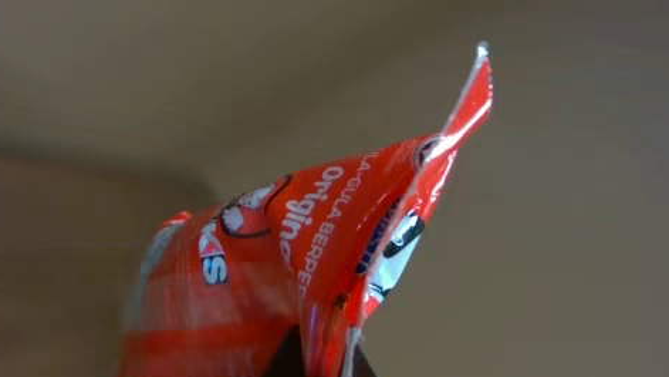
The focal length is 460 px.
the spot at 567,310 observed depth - 17.7 inches
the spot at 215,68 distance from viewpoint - 15.8 inches
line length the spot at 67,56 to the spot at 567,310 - 18.7 inches
